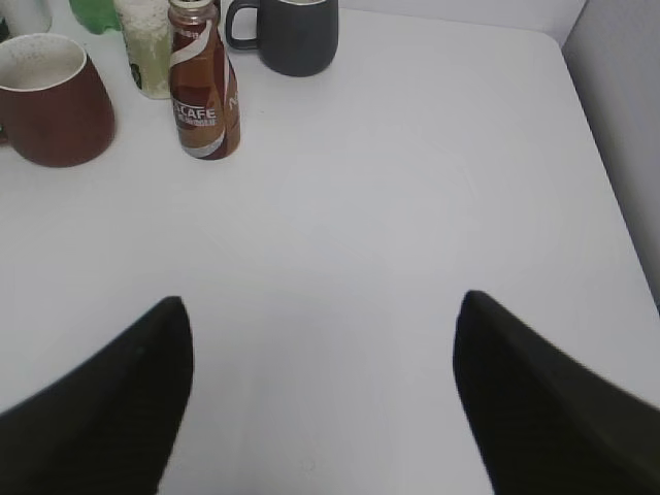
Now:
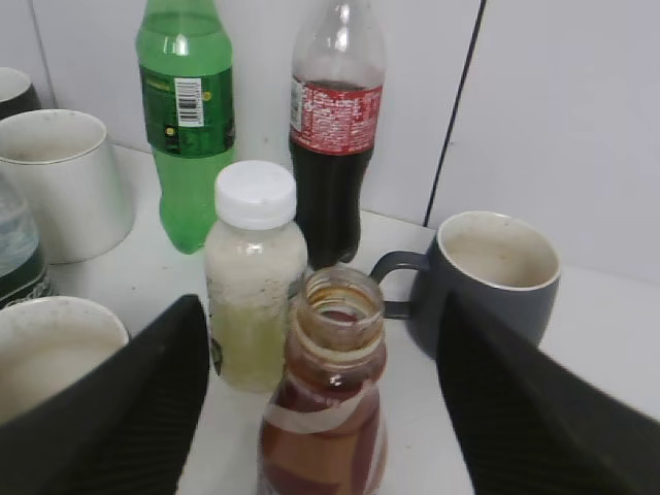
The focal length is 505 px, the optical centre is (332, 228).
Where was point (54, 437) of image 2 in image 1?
on the gripper
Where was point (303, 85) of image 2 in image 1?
out of view
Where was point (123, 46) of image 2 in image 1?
out of view
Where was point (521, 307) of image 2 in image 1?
[313, 17]
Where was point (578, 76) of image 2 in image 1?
out of view
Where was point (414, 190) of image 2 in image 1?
out of view
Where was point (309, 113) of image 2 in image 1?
out of view
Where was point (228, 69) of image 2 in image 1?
out of view
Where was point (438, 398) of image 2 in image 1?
[280, 89]
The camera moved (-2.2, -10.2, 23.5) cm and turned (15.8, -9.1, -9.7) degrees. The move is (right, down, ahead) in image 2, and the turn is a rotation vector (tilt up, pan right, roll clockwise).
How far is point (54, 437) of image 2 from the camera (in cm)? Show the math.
Same point in image 1: it moves with the camera, so can't triangulate
Estimated depth ≈ 6.8 cm
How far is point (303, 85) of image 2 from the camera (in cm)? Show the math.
Same point in image 1: out of view, so can't triangulate
Estimated depth ≈ 30.9 cm
